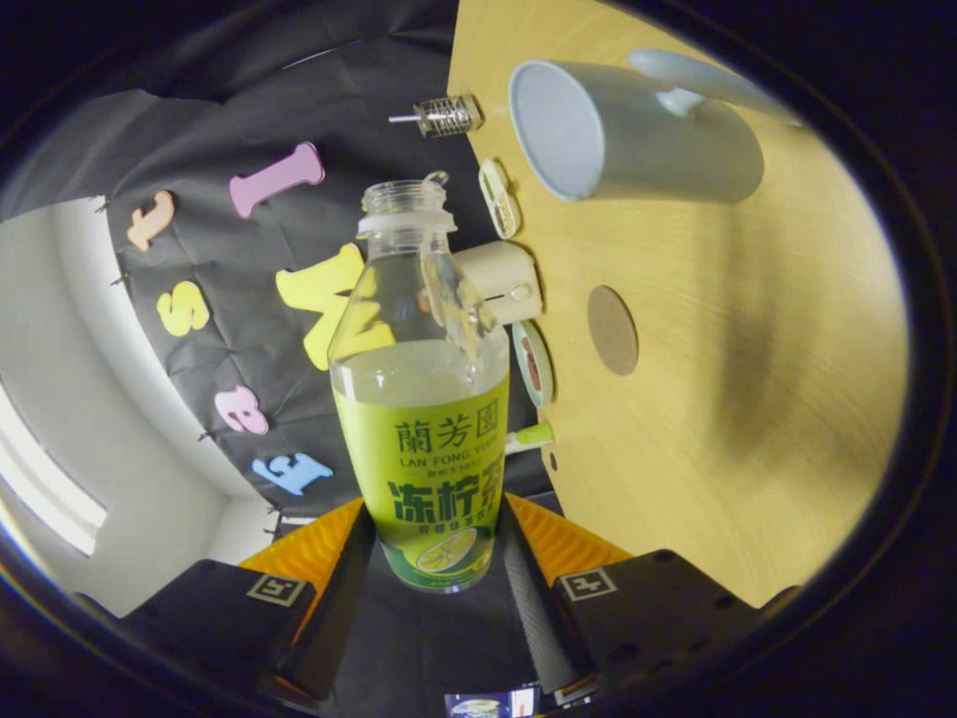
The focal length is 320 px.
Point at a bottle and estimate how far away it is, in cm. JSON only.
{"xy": [421, 337], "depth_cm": 8.6}
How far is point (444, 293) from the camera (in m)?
0.090
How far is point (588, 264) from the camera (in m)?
0.332
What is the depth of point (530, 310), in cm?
48.7
